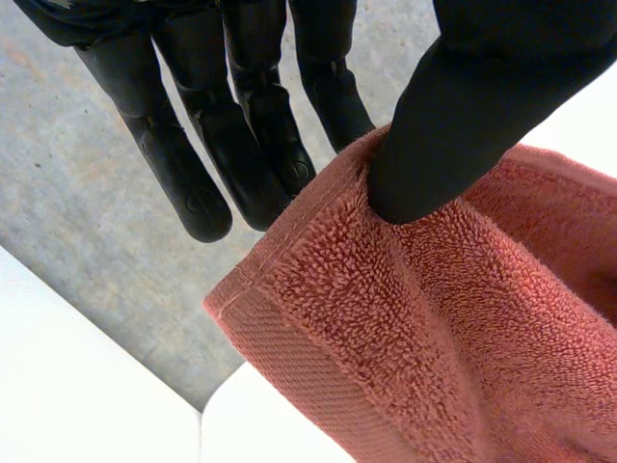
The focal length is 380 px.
the spot at pixel (368, 108)/the spot at pixel (111, 370) farther from lens: the spot at pixel (368, 108)
the spot at pixel (19, 323) depth estimate: 0.505 m
depth to the spot at pixel (66, 259): 0.599 m
the spot at pixel (120, 205) minus the spot at pixel (87, 424) depth: 0.166 m
camera range to the spot at pixel (603, 93): 0.570 m
distance between the spot at pixel (19, 323) and the spot at pixel (120, 205): 0.213 m
range the spot at pixel (603, 93) to the spot at pixel (66, 259): 0.873 m
